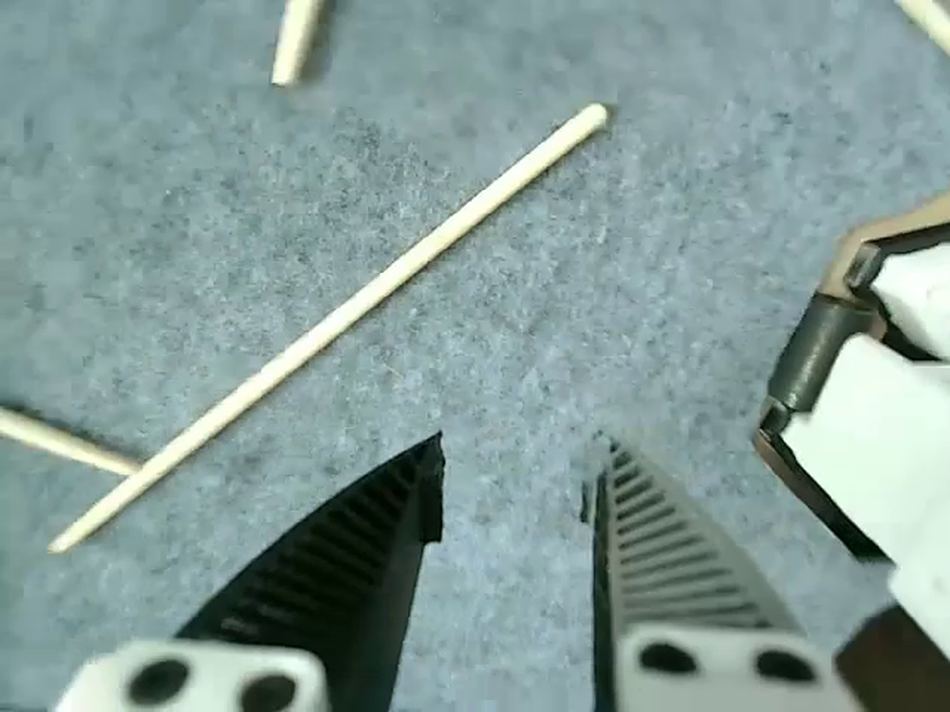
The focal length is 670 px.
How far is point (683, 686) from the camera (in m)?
0.07
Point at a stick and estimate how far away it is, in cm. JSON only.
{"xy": [591, 117], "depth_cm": 16.4}
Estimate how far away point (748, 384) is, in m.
0.20
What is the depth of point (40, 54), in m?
0.15
